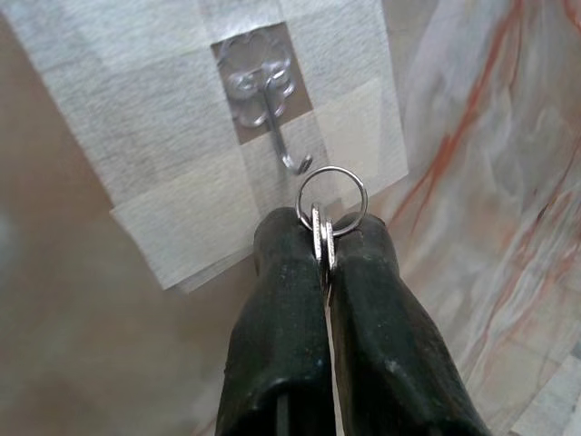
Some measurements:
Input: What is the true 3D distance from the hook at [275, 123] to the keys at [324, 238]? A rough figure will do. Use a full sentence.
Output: Measured point to point, the hook at [275, 123] and the keys at [324, 238] are 4 cm apart.
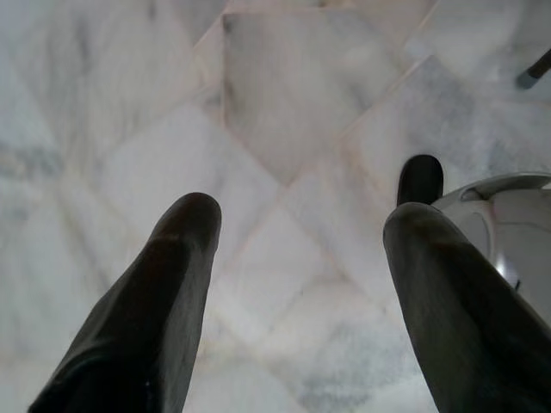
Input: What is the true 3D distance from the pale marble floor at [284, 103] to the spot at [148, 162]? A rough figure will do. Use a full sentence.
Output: Measured point to point, the pale marble floor at [284, 103] and the spot at [148, 162] are 29 cm apart.
